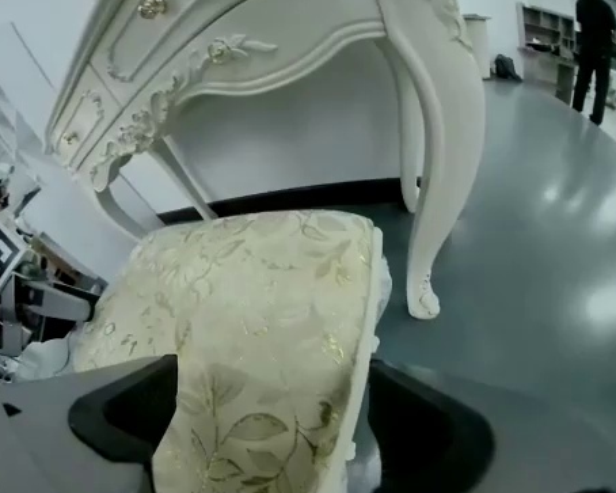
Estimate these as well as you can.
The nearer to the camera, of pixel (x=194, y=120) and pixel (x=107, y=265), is pixel (x=194, y=120).
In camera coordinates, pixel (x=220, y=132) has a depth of 68.0cm.
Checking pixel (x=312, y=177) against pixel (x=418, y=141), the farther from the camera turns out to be pixel (x=312, y=177).
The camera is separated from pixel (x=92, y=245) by 79.7cm.
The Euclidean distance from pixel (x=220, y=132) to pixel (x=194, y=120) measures 11.9cm.
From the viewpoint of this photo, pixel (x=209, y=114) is 62.6cm away.
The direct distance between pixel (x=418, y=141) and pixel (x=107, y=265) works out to 157.8cm.
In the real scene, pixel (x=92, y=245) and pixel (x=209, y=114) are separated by 102.4cm, point to point.
